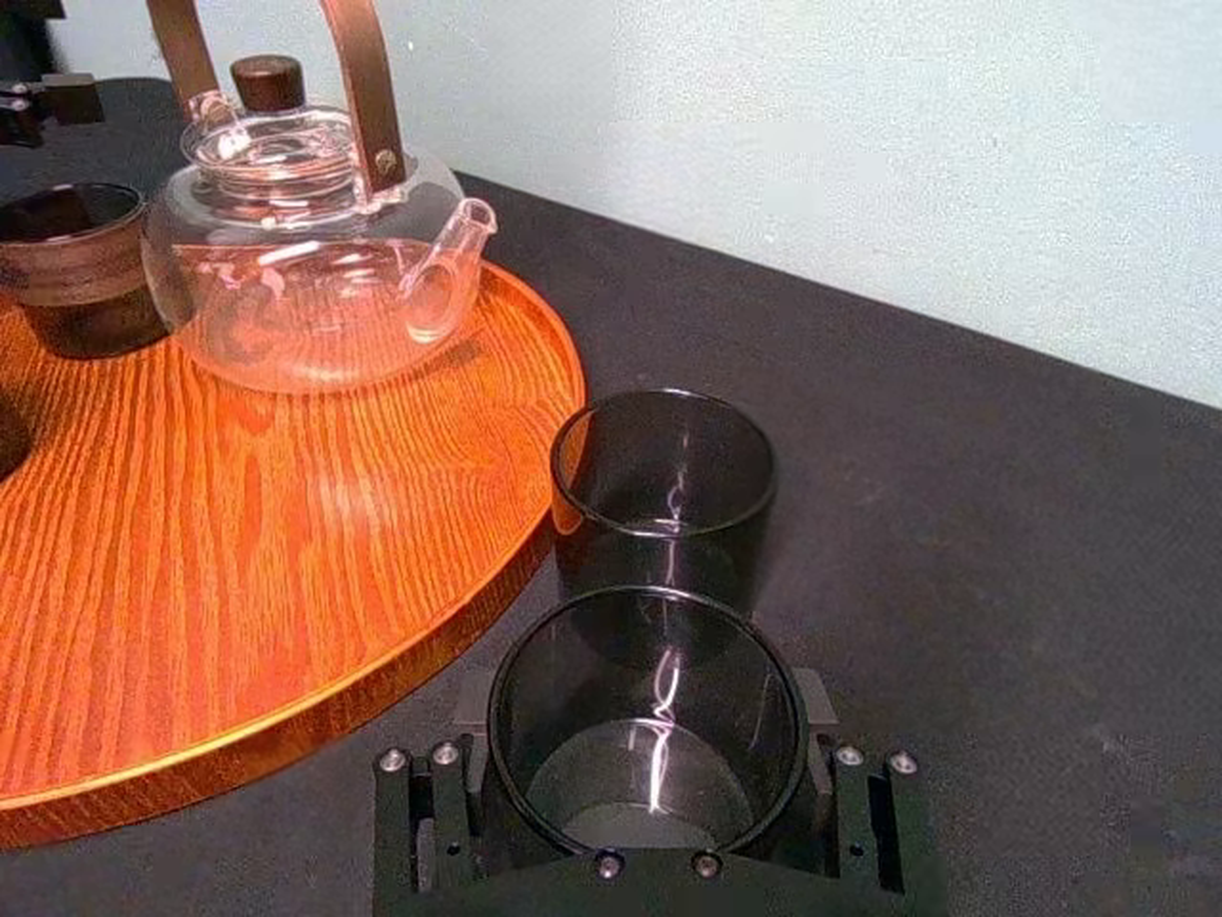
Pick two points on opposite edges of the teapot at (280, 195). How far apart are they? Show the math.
Real span ~ 12.5 cm
Edge pixels: (159, 195), (463, 195)
Span in pixels = 463 - 159 = 304 px
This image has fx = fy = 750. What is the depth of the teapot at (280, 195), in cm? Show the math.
Distance = focal length * real span / span in pixels = 750 * 12.5 / 304 = 30.8 cm
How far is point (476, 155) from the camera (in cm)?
54.0
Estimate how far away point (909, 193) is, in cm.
37.2
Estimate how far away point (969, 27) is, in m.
0.321
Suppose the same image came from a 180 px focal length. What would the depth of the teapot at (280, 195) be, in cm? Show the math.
Distance = focal length * real span / span in pixels = 180 * 12.5 / 304 = 7.4 cm
